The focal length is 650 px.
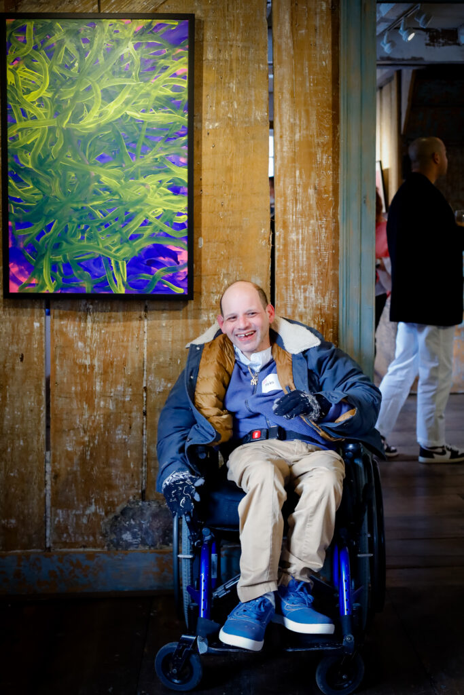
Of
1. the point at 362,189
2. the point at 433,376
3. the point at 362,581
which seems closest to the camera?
the point at 362,581

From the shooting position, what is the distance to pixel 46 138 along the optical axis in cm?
222

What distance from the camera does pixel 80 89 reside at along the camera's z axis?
7.25 ft

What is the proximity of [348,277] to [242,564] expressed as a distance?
1085 mm

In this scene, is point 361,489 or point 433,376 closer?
point 361,489

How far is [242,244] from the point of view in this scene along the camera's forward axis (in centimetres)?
232

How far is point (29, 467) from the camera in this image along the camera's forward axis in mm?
2365

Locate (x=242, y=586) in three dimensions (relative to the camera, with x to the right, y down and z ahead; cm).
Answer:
(3, 64, 174)

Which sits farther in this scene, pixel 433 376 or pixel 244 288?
pixel 433 376

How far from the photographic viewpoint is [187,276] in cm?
229

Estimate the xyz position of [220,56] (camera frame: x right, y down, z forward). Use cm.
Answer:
(-4, -101, 226)

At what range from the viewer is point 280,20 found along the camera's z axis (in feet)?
7.43

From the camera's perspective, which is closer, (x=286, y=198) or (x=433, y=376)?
(x=286, y=198)

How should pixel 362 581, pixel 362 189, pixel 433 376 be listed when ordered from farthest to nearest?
pixel 433 376 > pixel 362 189 > pixel 362 581

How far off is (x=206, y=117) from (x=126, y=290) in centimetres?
66

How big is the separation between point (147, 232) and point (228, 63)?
65cm

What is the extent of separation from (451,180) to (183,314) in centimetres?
427

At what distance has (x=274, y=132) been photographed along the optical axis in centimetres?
228

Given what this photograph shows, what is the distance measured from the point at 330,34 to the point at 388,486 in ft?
7.43

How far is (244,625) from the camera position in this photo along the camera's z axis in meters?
1.69

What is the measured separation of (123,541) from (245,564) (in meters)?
0.79

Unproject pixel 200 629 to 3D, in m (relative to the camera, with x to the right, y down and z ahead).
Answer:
(-0.09, 0.76, 1.75)

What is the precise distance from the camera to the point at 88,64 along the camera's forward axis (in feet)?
7.23
